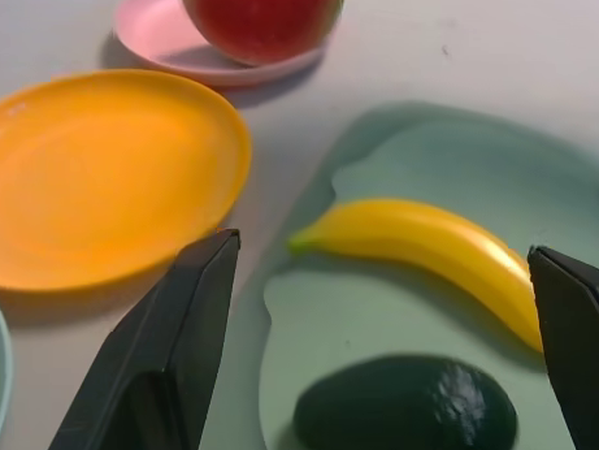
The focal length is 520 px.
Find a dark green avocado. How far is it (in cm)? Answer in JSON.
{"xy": [435, 412], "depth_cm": 18.4}
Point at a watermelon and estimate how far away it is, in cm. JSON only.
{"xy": [256, 25], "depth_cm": 39.9}
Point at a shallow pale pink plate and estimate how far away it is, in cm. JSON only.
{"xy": [155, 29], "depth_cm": 45.7}
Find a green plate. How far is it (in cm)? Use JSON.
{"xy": [313, 315], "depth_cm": 27.8}
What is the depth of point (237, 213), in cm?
32.9
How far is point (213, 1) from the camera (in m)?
0.397
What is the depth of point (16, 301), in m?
0.281
